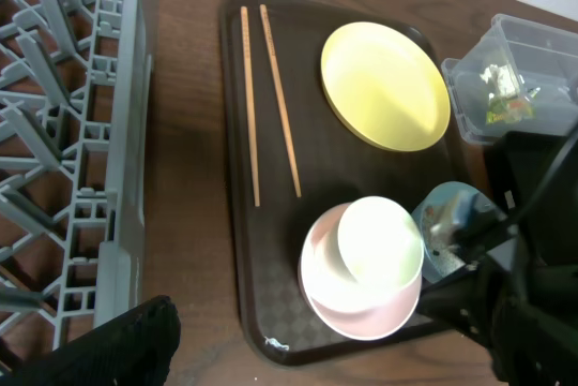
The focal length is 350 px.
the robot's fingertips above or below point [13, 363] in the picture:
above
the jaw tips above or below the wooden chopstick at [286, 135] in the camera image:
below
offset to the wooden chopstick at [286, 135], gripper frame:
0.050 meters left, then 0.035 meters down, then 0.287 meters forward
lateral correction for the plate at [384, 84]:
right
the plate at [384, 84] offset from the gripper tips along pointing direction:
0.397 meters
